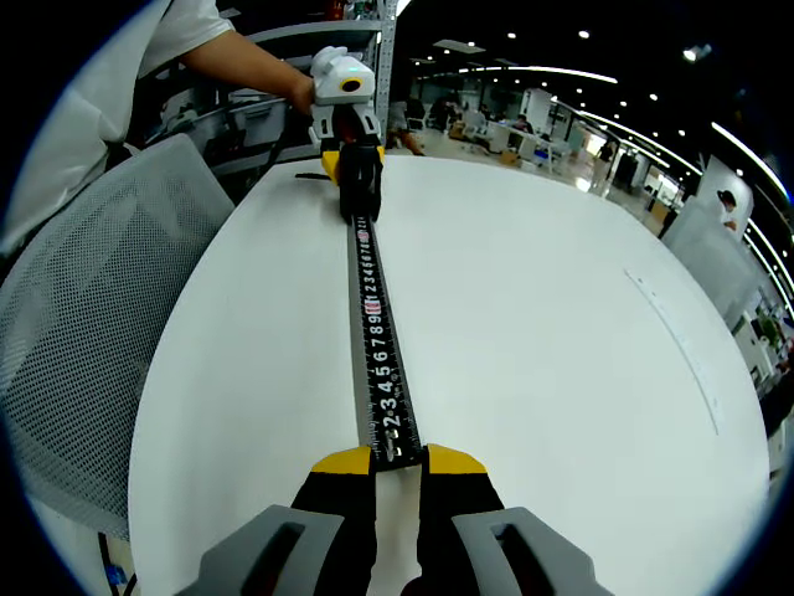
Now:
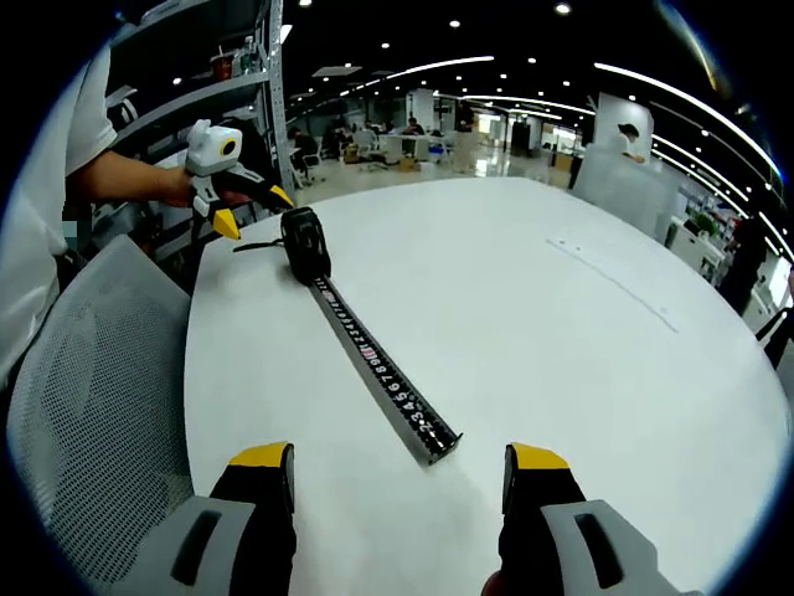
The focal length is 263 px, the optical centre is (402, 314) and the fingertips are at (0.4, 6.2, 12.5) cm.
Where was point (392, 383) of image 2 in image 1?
[381, 350]
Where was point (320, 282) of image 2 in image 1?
[362, 221]
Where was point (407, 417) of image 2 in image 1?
[374, 400]
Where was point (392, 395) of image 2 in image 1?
[372, 366]
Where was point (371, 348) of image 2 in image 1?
[379, 302]
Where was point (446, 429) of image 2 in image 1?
[413, 436]
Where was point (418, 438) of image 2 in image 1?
[373, 432]
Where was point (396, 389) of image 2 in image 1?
[381, 359]
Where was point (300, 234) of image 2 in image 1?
[355, 167]
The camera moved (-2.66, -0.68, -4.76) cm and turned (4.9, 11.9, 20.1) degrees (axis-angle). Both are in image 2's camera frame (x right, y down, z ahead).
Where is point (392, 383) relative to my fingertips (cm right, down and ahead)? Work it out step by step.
Match in image 1: (381, 350)
Lens distortion: small
With the camera's turn undone = (381, 350) rotated by (-4.9, -11.9, -20.1) degrees = (343, 390)
Parallax in x = 343 - 392 = -49 px
Pixels from centre = 343 - 402 = -59 px
Depth = (focal length × move right - pixels from centre × move ahead) / parallax = (263 × (-2.66) - (-59) × (-4.76)) / (-49) = (-699.58 - 280.84) / (-49) = -980.42 / (-49) = 20.0 cm
Right of the camera ≈ -0.7 cm
Down from the camera ≈ 5.4 cm
From the fingertips = (right, down, depth) - fingertips = (-0.7, 5.4, 20.0) - (0.4, 6.2, 12.5) = (-1.1, -0.8, 7.5) cm
Would closing now pinch that exact spot? no
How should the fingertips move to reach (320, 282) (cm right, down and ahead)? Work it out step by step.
Match in image 1: (362, 221)
Lens distortion: small
With the camera's turn undone = (362, 221) rotated by (-4.9, -11.9, -20.1) degrees = (279, 270)
Parallax in x = 279 - 320 = -41 px
Pixels from centre = 279 - 402 = -123 px
Depth = (focal length × move right - pixels from centre × move ahead) / parallax = (263 × (-2.66) - (-123) × (-4.76)) / (-41) = (-699.58 - 585.48) / (-41) = -1285.06 / (-41) = 31.3 cm
Right of the camera ≈ -10.0 cm
Down from the camera ≈ -3.9 cm
From the fingertips = (right, down, depth) - fingertips = (-10.0, -3.9, 31.3) - (0.4, 6.2, 12.5) = (-10.4, -10.1, 18.8) cm
Would closing now pinch that exact spot? no
